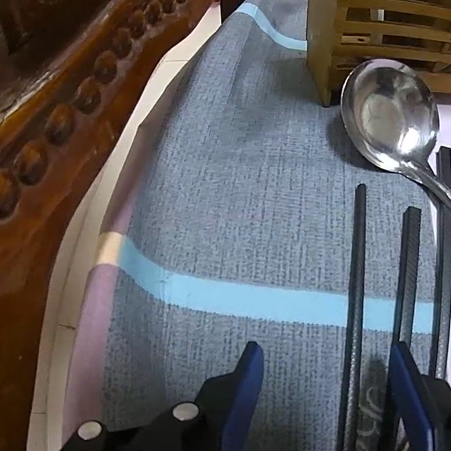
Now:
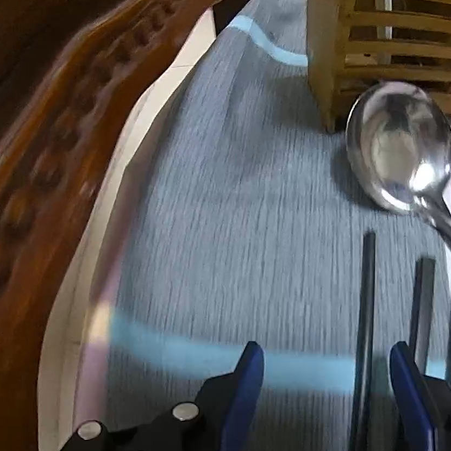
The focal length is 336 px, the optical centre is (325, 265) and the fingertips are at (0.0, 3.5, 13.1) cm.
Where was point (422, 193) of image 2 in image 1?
[409, 157]
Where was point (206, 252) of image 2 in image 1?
[211, 200]
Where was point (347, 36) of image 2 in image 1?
[344, 16]
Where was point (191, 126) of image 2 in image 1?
[200, 95]
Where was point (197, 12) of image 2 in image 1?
out of view
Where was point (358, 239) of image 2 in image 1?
[350, 192]
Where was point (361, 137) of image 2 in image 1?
[354, 103]
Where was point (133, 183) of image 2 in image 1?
[146, 139]
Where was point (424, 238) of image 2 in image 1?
[411, 194]
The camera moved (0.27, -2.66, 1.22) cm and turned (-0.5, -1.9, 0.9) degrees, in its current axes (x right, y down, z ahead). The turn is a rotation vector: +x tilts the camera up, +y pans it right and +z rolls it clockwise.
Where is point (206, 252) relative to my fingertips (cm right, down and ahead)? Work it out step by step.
In image 1: (211, 200)
Lens distortion: small
With the camera's turn undone = (211, 200) rotated by (0.5, 1.9, -0.9) degrees = (222, 199)
Shift in y = 199 − 252 = -53 px
Pixels from centre = 199 − 265 = -66 px
Depth = (focal length × move down − pixels from centre × move ahead) / shift = (336 × (-2.66) − (-66) × 1.22) / (-53) = (-893.76 − (-80.52)) / (-53) = -813.24 / (-53) = 15.3 cm
Right of the camera ≈ -5.7 cm
Down from the camera ≈ -0.6 cm
From the fingertips = (right, down, depth) − fingertips = (-5.7, -0.6, 15.3) − (0.0, 3.5, 13.1) = (-5.7, -4.1, 2.2) cm
Would closing now pinch that exact spot? no
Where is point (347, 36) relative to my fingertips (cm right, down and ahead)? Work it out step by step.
In image 1: (344, 16)
Lens distortion: too large to triangulate
Depth by eye ≈ 12.1 cm
Right of the camera ≈ 1.0 cm
Down from the camera ≈ -10.0 cm
From the fingertips = (right, down, depth) − fingertips = (1.0, -10.0, 12.1) − (0.0, 3.5, 13.1) = (1.0, -13.5, -1.0) cm
Would closing now pinch that exact spot? no
